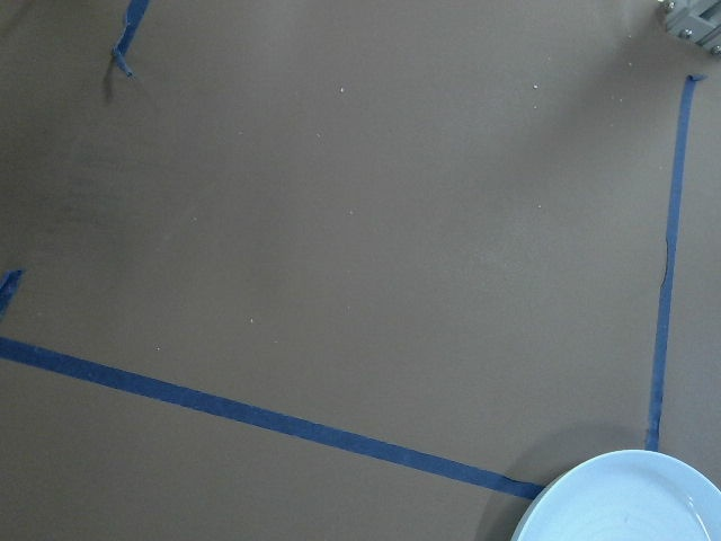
Prompt: Need depth of the spot at x=503, y=289 from the camera. (Unit: inches) A rough figure will do.
Response: Approx. 14 inches.

Prompt: Need depth of the spot at x=415, y=228 from the camera. (Unit: inches) A rough figure will do.
Response: Approx. 13 inches.

Prompt: Need depth of the spot at x=480, y=438 from the camera. (Unit: inches) A rough figure will do.
Response: Approx. 13 inches.

Prompt: Need depth of the spot at x=275, y=184 from the camera. (Unit: inches) A rough figure will do.
Response: Approx. 13 inches.

Prompt: Need depth of the spot at x=186, y=213 from the camera. (Unit: inches) A rough figure will do.
Response: Approx. 12 inches.

Prompt: Need depth of the spot at x=44, y=86 from the camera. (Unit: inches) A rough figure will do.
Response: Approx. 12 inches.

Prompt: How far does the spot at x=175, y=183 lie from the point of view of this shot, in inches? A rough figure will do.
Response: Approx. 12 inches.

